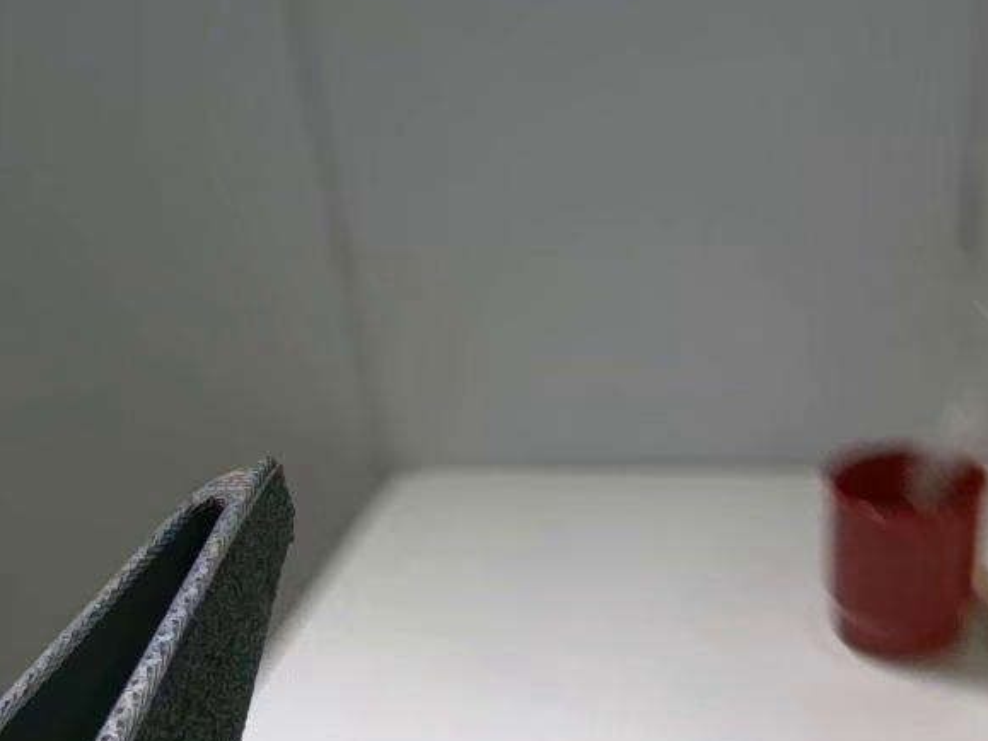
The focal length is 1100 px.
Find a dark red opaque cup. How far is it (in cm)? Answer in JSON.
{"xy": [901, 543], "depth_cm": 52.7}
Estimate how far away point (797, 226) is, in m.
0.684
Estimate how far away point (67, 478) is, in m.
0.882
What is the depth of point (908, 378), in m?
0.723
